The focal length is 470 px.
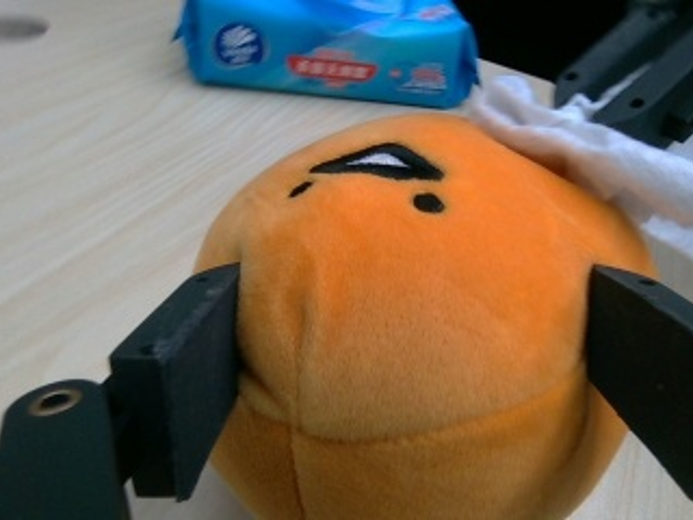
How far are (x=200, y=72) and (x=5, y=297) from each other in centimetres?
19.4

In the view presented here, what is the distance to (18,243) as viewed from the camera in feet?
0.67

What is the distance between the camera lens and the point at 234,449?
8.6cm

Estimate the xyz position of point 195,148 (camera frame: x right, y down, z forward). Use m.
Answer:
(-0.085, -0.064, 0.272)

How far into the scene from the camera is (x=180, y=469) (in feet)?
0.22

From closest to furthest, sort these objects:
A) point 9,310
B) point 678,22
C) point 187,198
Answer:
point 678,22
point 9,310
point 187,198

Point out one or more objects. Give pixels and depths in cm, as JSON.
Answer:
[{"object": "blue pack", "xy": [334, 50], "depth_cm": 30.8}]

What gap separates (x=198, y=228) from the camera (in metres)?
0.22

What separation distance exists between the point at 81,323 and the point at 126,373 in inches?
5.31

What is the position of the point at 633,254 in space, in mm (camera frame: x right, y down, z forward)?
(59, -1, 92)

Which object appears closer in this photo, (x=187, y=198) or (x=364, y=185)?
(x=364, y=185)

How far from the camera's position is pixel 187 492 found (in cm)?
6.9

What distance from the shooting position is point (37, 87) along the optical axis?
0.30 meters

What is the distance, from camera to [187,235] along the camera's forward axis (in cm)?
21.9

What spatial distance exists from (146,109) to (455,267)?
0.27m

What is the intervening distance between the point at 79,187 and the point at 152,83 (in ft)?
0.39

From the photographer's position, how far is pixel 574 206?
91 mm

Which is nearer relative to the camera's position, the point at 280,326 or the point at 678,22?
the point at 280,326
